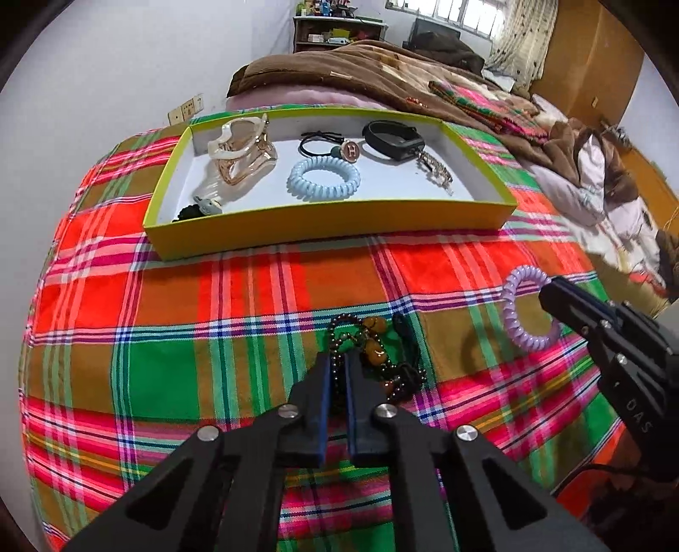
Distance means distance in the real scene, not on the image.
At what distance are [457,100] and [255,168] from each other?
2.194 ft

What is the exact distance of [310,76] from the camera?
1.142ft

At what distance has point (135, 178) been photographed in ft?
0.614

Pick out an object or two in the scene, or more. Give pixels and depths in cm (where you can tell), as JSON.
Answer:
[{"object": "yellow-green tray", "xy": [323, 229], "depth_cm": 15.7}, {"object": "pale blue spiral tie", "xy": [324, 178]}, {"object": "small dark clip", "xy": [200, 209], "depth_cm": 14.8}, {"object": "black band", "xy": [393, 138]}, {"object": "rhinestone clip", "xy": [435, 168], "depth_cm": 22.8}]

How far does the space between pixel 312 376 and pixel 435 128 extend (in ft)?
0.966

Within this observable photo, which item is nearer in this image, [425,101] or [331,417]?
[331,417]

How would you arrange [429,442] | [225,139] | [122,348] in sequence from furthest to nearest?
[225,139]
[122,348]
[429,442]

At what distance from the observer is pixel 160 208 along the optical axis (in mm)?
141

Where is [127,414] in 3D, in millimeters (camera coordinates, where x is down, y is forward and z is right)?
(66, 96, -114)

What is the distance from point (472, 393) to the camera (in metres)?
0.125

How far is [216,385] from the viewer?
11.5 cm

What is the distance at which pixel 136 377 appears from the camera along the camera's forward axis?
0.107 m

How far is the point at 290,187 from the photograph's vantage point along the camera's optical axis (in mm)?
189

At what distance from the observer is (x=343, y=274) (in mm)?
155

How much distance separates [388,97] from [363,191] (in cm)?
34.0

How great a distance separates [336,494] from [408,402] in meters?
0.059

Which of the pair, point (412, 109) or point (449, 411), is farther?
point (412, 109)

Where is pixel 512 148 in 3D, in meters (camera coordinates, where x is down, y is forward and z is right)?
(-0.312, 0.405, 0.384)
